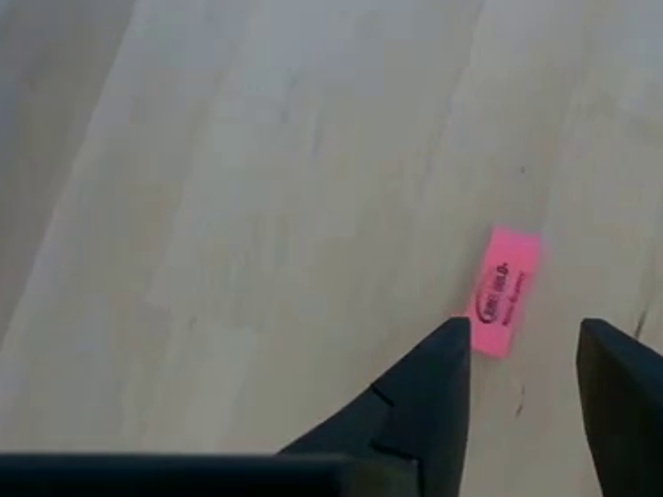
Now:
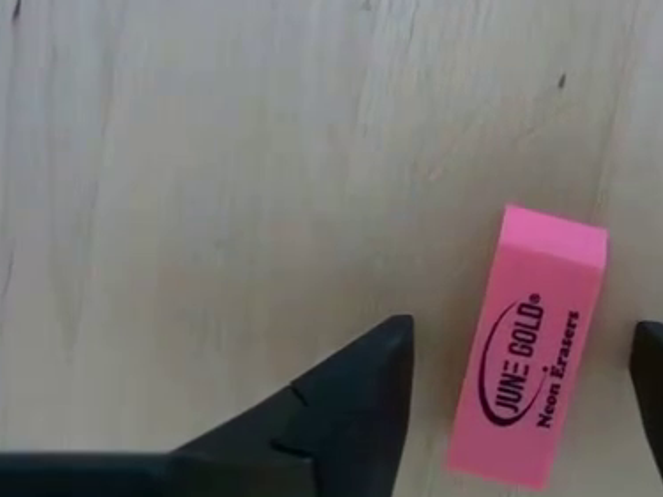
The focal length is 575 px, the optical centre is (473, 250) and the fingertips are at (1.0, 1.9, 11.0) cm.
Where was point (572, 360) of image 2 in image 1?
[520, 295]
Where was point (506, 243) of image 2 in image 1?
[493, 241]
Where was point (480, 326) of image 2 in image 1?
[478, 277]
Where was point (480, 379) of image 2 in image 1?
[477, 301]
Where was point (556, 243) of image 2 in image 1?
[516, 238]
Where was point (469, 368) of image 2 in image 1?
[472, 296]
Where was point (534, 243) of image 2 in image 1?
[506, 242]
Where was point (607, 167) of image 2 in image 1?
[542, 208]
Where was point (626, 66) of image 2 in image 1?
[551, 165]
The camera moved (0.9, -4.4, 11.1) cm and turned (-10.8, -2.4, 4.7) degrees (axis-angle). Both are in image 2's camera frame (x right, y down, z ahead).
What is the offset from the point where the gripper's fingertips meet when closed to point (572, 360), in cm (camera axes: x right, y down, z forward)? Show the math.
Same point in image 1: (520, 295)
Lens distortion: small
Corrected for the turn = (520, 295) rotated by (10.8, 2.4, -4.7) degrees = (544, 181)
Shift in y = 181 - 360 = -179 px
Pixels from centre = 181 - 250 = -69 px
Depth = (focal length * move down - pixels from centre * move ahead) / shift = (575 * (-4.4) - (-69) * 11.1) / (-179) = (-2530 - (-765.9)) / (-179) = -1764.1 / (-179) = 9.9 cm
Right of the camera = (x - centre x) * depth / focal length = (572 - 473) * 9.9 / 575 = 1.7 cm
Down from the camera = (y - centre y) * depth / focal length = (360 - 250) * 9.9 / 575 = 1.9 cm
From the fingertips = (right, down, depth) - fingertips = (1.7, 1.9, 9.9) - (1.0, 1.9, 11.0) = (0.7, 0.0, -1.1) cm
If I closed now, would that point be between the fingertips? yes
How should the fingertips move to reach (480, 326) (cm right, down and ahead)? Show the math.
Same point in image 1: (478, 277)
Lens distortion: small
Corrected for the turn = (478, 277) rotated by (10.8, 2.4, -4.7) degrees = (500, 167)
Shift in y = 167 - 326 = -159 px
Pixels from centre = 167 - 250 = -83 px
Depth = (focal length * move down - pixels from centre * move ahead) / shift = (575 * (-4.4) - (-83) * 11.1) / (-159) = (-2530 - (-921.3)) / (-159) = -1608.7 / (-159) = 10.1 cm
Right of the camera = (x - centre x) * depth / focal length = (480 - 473) * 10.1 / 575 = 0.1 cm
Down from the camera = (y - centre y) * depth / focal length = (326 - 250) * 10.1 / 575 = 1.3 cm
From the fingertips = (right, down, depth) - fingertips = (0.1, 1.3, 10.1) - (1.0, 1.9, 11.0) = (-0.9, -0.6, -0.9) cm
If I closed now, would that point be between the fingertips? yes
